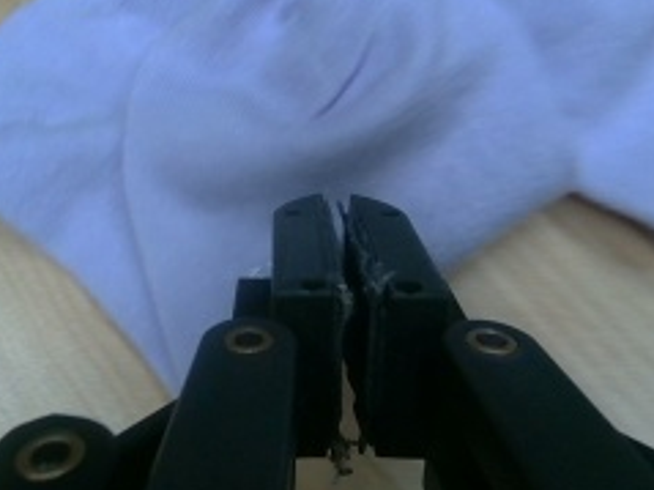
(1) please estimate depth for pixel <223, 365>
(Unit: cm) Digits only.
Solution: 6.8
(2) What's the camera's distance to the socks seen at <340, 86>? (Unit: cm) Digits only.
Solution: 10.1
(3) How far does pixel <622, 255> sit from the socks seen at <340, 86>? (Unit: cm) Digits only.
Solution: 7.1
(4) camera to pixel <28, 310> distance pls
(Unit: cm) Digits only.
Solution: 11.1
